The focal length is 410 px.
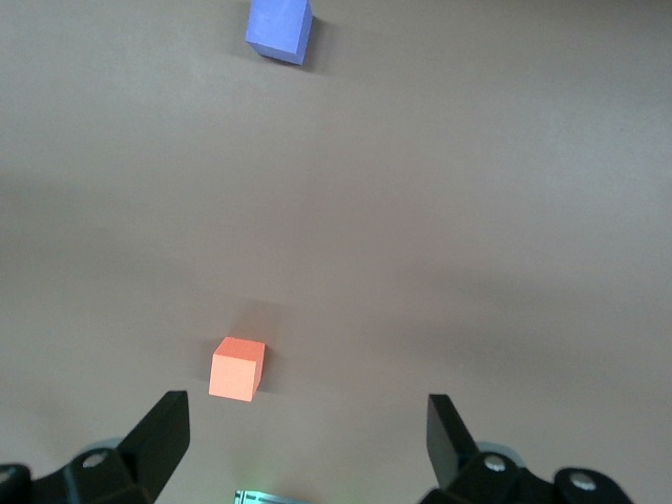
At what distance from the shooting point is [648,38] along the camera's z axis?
49.9 cm

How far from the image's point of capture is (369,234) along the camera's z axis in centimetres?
56.5

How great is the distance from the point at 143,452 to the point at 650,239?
0.66 meters

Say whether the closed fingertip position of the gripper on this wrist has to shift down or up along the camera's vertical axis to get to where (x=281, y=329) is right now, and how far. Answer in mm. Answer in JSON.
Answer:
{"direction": "down", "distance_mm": 52}

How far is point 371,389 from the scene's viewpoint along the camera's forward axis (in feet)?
2.04

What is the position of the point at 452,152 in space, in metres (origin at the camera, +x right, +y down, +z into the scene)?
(0.150, -0.133, 0.537)

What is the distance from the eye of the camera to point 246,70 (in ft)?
1.70

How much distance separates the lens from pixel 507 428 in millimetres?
629

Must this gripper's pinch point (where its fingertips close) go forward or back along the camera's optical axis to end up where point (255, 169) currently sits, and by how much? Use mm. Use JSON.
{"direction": "forward", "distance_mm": 385}

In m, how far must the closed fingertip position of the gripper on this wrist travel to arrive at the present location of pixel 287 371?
0.47

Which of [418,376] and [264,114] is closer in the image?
[264,114]

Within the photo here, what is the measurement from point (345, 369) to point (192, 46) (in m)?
0.49

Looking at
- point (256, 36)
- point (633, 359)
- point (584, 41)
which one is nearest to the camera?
point (256, 36)

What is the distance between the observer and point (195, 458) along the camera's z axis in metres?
0.66

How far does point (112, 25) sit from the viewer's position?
20.10 inches

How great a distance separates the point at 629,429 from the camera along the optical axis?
2.043 ft

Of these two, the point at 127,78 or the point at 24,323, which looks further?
the point at 24,323

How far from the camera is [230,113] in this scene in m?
0.53

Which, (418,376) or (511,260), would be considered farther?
(418,376)

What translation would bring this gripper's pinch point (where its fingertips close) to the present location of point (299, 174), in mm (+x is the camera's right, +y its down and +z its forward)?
(-42, -166, 385)

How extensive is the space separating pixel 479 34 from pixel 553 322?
40.8cm

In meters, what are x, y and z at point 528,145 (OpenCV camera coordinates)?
(0.250, -0.142, 0.531)

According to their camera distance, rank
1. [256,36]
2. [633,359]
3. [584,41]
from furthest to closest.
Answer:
[633,359] → [584,41] → [256,36]

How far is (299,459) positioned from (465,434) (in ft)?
2.02

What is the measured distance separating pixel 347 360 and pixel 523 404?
0.919 feet

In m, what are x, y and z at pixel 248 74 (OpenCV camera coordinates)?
(-0.116, -0.231, 0.520)

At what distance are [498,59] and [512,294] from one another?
0.32 metres
